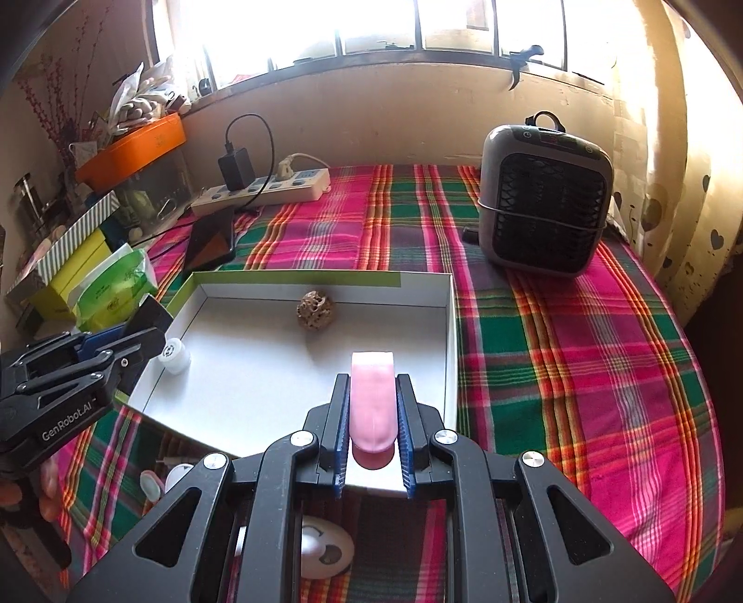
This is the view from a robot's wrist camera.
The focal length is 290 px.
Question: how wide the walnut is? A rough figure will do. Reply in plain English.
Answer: Best guess: 3 cm.

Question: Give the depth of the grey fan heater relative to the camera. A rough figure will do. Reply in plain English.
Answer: Roughly 17 cm.

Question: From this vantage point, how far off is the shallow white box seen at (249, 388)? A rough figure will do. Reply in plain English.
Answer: Approximately 19 cm.

